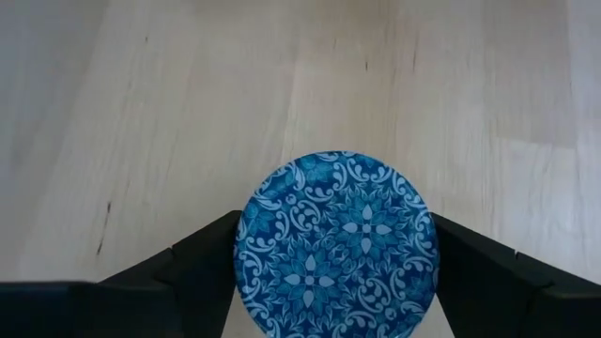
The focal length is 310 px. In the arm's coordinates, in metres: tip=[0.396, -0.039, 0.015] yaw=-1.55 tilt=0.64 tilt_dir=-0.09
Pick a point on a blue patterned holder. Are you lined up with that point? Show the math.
Blue patterned holder: pixel (336, 259)
Where the gripper would land if lowered straight down: (331, 224)
Offset right in the picture ~ -0.003 m
Offset up in the picture ~ -0.012 m
Picture right, in the arm's axes = (cos(yaw), sin(yaw)) = (cos(-1.55), sin(-1.55)) = (0.021, -1.000)
Picture up, in the arm's axes = (-sin(yaw), cos(yaw)) = (1.000, 0.021)
Move = offset right * picture right + offset up * picture up = -0.003 * (0.021, -1.000) + (-0.012) * (1.000, 0.021) = (-0.012, 0.003) m
Target = tip + move = (0.396, -0.039) + (-0.012, 0.003) = (0.384, -0.036) m
Distance to move = sqrt((-0.012)**2 + 0.003**2) = 0.012 m
Lined up (within 0.02 m)? 0.012 < 0.02, so yes
